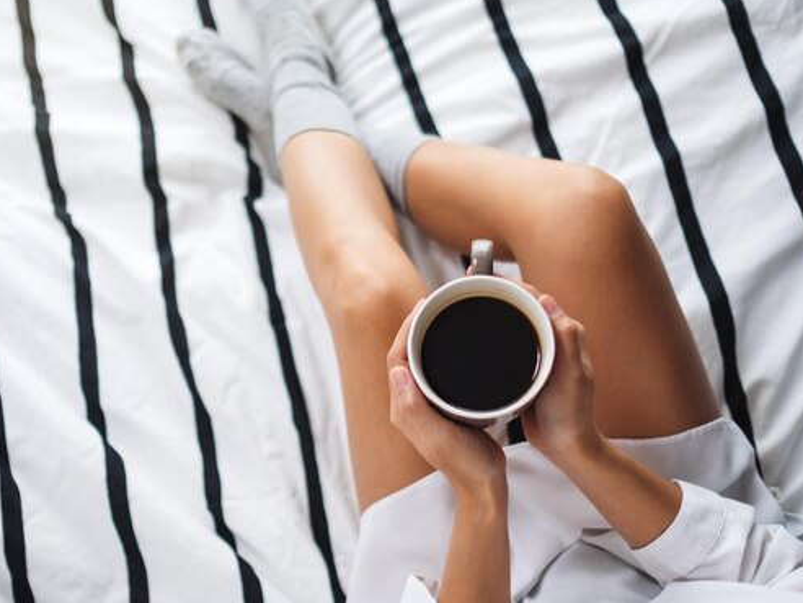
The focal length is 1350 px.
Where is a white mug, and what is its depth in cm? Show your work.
Position in the image: (493, 291)
Endpoints: (477, 241), (493, 435)
Apparent size = √((493 - 477)² + (435 - 241)²) = 195 px
True size ≈ 11.5 cm
Depth = focal length × true size / apparent size = 1350 × 11.5 / 195 = 79.6 cm
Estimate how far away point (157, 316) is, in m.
1.09
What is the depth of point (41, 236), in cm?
111.0
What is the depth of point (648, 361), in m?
0.94
